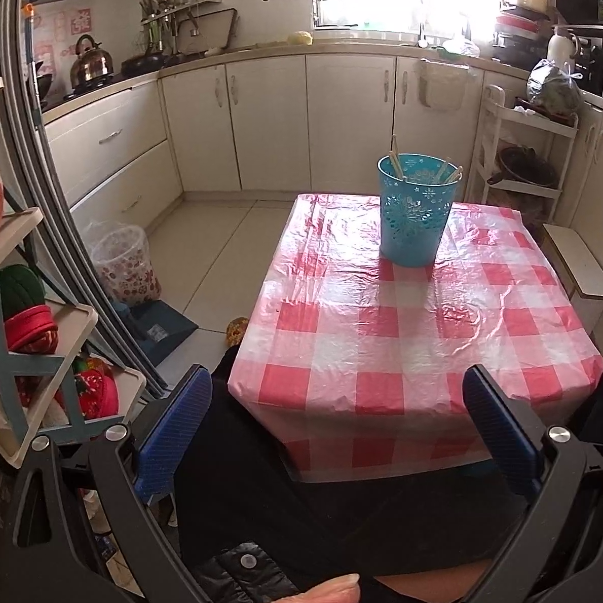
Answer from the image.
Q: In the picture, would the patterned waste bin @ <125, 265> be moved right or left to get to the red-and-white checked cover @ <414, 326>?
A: Right
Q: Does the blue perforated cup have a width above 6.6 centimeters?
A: Yes
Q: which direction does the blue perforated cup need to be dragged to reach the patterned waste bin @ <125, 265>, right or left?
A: Left
